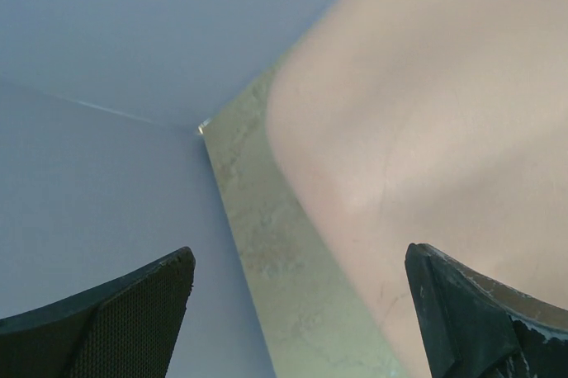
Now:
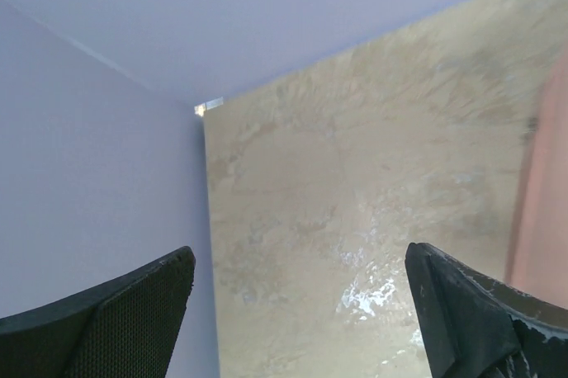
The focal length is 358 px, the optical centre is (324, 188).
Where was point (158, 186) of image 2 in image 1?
[177, 199]
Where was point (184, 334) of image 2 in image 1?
[227, 315]
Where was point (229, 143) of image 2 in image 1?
[226, 148]
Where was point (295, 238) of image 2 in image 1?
[296, 210]
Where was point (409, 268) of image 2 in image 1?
on the gripper
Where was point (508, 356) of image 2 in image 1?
on the gripper
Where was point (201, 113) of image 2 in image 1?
[201, 132]
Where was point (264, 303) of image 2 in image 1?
[285, 273]
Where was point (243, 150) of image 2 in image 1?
[239, 151]
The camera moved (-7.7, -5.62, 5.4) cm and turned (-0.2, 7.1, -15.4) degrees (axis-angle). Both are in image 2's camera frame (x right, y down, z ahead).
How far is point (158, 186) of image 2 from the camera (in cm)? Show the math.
Same point in image 1: (177, 199)
Lens distortion: small
With the camera's turn undone = (177, 199) rotated by (0.2, -7.1, 15.4) degrees = (125, 150)
Parallax in y = 150 − 186 = -36 px
Pixels from centre = 150 − 188 = -38 px
Depth = (focal length × move down − pixels from centre × move ahead) / parallax = (358 × (-5.62) − (-38) × 5.4) / (-36) = (-2011.96 − (-205.2)) / (-36) = -1806.76 / (-36) = 50.2 cm
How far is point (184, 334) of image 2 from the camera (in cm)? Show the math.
Same point in image 1: (227, 315)
Lens distortion: small
With the camera's turn undone = (227, 315) rotated by (0.2, -7.1, 15.4) degrees = (146, 282)
Parallax in y = 282 − 334 = -52 px
Pixels from centre = 282 − 188 = 94 px
Depth = (focal length × move down − pixels from centre × move ahead) / parallax = (358 × (-5.62) − 94 × 5.4) / (-52) = (-2011.96 − 507.6) / (-52) = -2519.56 / (-52) = 48.5 cm
